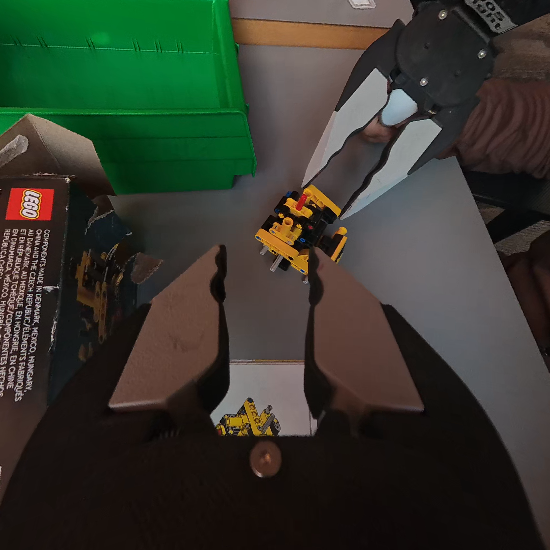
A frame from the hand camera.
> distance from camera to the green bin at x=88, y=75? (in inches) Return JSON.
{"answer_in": 10.7}
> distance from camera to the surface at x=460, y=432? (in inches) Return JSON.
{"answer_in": 2.3}
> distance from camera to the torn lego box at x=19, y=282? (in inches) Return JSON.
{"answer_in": 3.8}
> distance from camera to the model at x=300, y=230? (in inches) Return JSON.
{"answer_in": 8.6}
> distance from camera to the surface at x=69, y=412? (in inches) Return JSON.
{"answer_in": 2.4}
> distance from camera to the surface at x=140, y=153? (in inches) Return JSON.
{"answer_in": 7.6}
